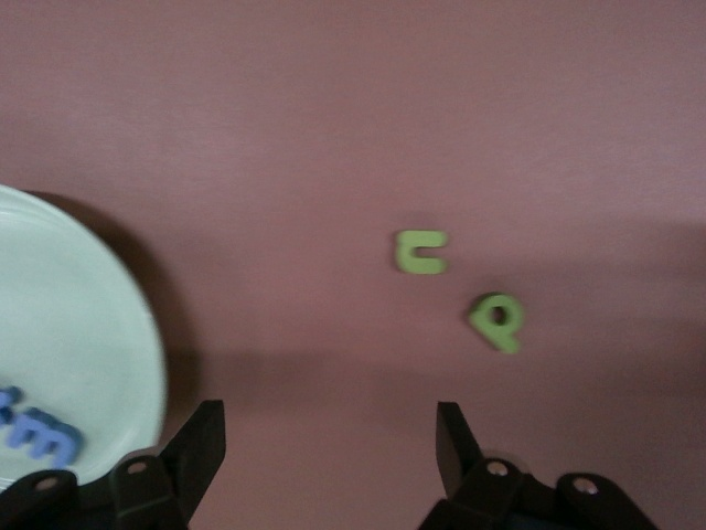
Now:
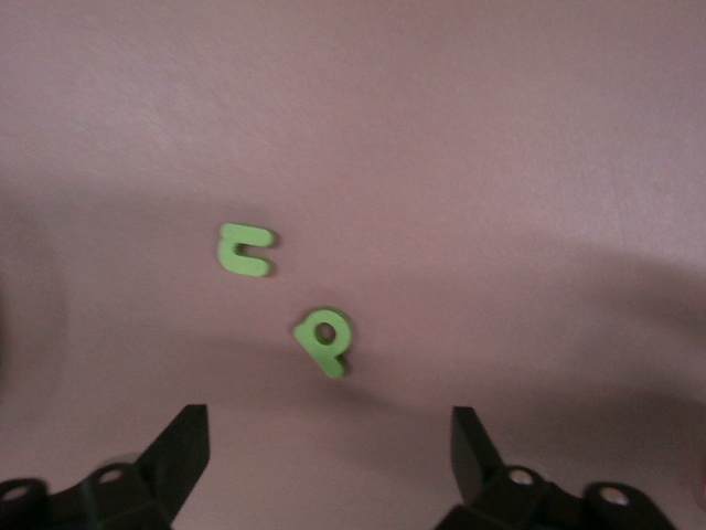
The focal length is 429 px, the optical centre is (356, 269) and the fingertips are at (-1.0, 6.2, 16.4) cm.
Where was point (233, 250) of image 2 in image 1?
[411, 253]
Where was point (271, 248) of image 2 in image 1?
[444, 248]
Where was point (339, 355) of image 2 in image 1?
[510, 333]
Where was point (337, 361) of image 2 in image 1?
[510, 339]
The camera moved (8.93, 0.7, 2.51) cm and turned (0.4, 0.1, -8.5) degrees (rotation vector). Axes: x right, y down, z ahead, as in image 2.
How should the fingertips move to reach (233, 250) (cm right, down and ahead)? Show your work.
Match in image 1: (411, 253)
Lens distortion: small
With the camera's turn undone = (411, 253) rotated by (-0.4, -0.1, 8.5) degrees = (412, 264)
Shift in x = 412 - 233 = 179 px
Pixels from centre = 412 - 356 = 56 px
Depth = (focal length * move right - pixels from centre * move ahead) / shift = (429 * 8.93 - 56 * 2.51) / 179 = (3830.97 - 140.56) / 179 = 3690.41 / 179 = 20.6 cm
Right of the camera = (x - centre x) * depth / focal length = (233 - 356) * 20.6 / 429 = -5.9 cm
Down from the camera = (y - centre y) * depth / focal length = (250 - 269) * 20.6 / 429 = -0.9 cm
From the fingertips = (right, down, depth) - fingertips = (-5.9, -0.9, 20.6) - (-1.0, 6.2, 16.4) = (-4.9, -7.1, 4.2) cm
Between the fingers? no
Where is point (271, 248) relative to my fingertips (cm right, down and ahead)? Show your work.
Match in image 1: (444, 248)
Lens distortion: small
With the camera's turn undone = (444, 248) rotated by (-0.4, -0.1, 8.5) degrees = (445, 264)
Shift in x = 445 - 271 = 174 px
Pixels from centre = 445 - 356 = 89 px
Depth = (focal length * move right - pixels from centre * move ahead) / shift = (429 * 8.93 - 89 * 2.51) / 174 = (3830.97 - 223.39) / 174 = 3607.58 / 174 = 20.7 cm
Right of the camera = (x - centre x) * depth / focal length = (271 - 356) * 20.7 / 429 = -4.1 cm
Down from the camera = (y - centre y) * depth / focal length = (248 - 269) * 20.7 / 429 = -1.0 cm
From the fingertips = (right, down, depth) - fingertips = (-4.1, -1.0, 20.7) - (-1.0, 6.2, 16.4) = (-3.1, -7.2, 4.3) cm
Between the fingers? no
